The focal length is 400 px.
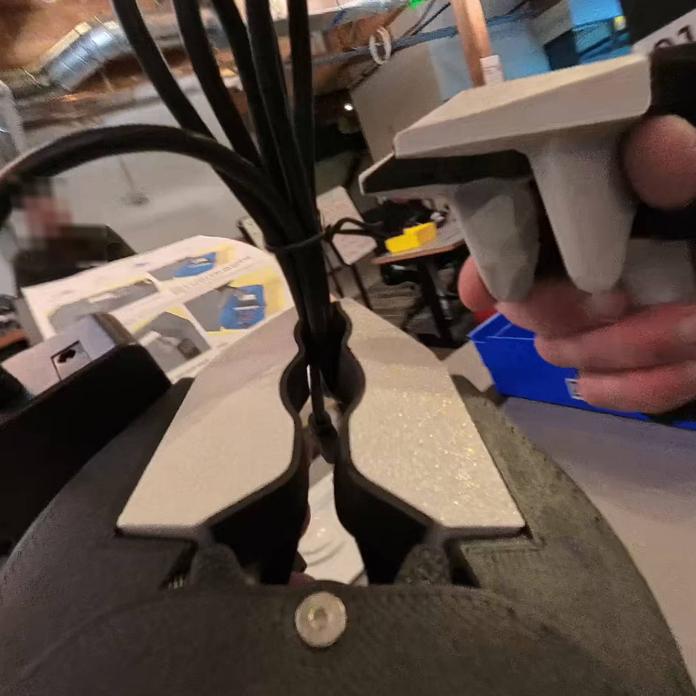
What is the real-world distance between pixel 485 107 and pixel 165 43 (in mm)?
3652

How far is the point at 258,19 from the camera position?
7.1cm

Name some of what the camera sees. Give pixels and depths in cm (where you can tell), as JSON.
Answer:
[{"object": "pale grey worktop", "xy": [676, 535], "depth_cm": 34.1}, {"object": "thin tie", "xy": [299, 244]}, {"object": "flat black rectangular hub", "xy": [40, 435], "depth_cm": 7.8}, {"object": "blue plastic bin", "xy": [530, 362]}]

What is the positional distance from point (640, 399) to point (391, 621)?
0.494ft

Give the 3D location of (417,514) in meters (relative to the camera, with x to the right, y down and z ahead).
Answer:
(0.011, 0.027, 0.066)

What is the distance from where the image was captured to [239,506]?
0.065 m

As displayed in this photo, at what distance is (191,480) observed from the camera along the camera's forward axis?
2.71 inches

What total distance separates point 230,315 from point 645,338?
0.409 meters

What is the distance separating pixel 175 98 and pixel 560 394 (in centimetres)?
55.0

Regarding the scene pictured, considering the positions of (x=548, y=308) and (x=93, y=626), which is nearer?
(x=93, y=626)

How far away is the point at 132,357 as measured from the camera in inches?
3.32

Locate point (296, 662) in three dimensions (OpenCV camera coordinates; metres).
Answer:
(-0.006, 0.035, 0.046)

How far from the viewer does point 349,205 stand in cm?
212.6

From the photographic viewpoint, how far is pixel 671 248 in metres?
0.146

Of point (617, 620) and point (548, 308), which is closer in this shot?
point (617, 620)

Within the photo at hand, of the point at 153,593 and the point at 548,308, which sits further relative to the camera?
the point at 548,308

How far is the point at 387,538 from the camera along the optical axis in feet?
0.229

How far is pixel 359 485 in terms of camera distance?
70 millimetres
